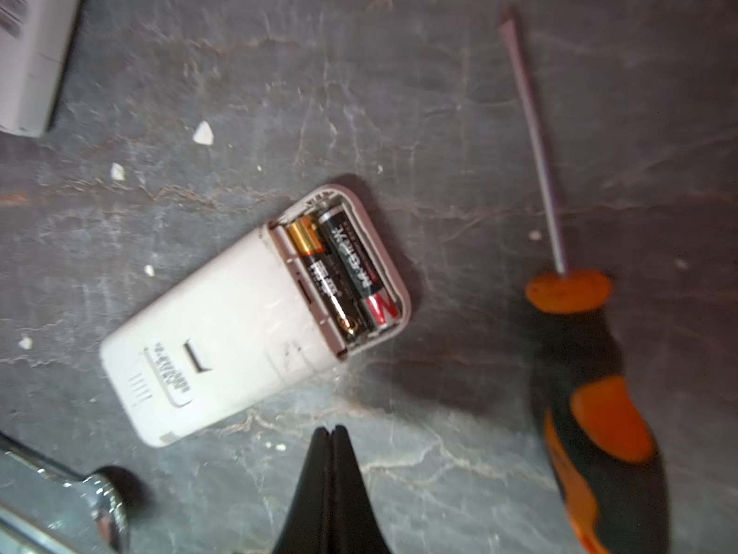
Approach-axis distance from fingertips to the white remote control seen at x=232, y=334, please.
3.4 centimetres

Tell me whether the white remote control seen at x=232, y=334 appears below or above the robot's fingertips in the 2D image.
above

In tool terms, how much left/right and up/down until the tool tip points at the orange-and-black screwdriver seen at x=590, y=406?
7.2 centimetres to the right, 1.8 centimetres up

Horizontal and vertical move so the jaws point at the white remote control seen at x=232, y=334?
3.4 centimetres to the left, 1.3 centimetres up

